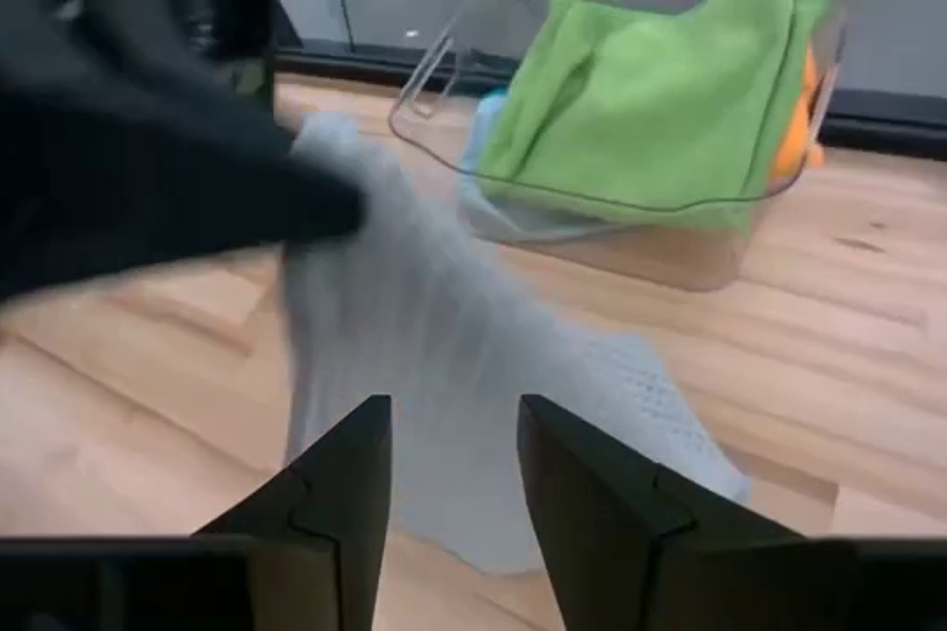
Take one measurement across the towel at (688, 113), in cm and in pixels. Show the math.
Physical span ≈ 18.2 cm
Opposite edges: (504, 113), (791, 113)
Apparent span = 791 - 504 = 287 px
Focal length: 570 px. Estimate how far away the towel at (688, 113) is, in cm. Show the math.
Depth = focal length · physical span / apparent span = 570 · 18.2 / 287 = 36.1 cm
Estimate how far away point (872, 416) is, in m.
0.32
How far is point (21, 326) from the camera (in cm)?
55.4
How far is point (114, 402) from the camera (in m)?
0.47
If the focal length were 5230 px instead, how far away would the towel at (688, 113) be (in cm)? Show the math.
Depth = focal length · physical span / apparent span = 5230 · 18.2 / 287 = 331.7 cm
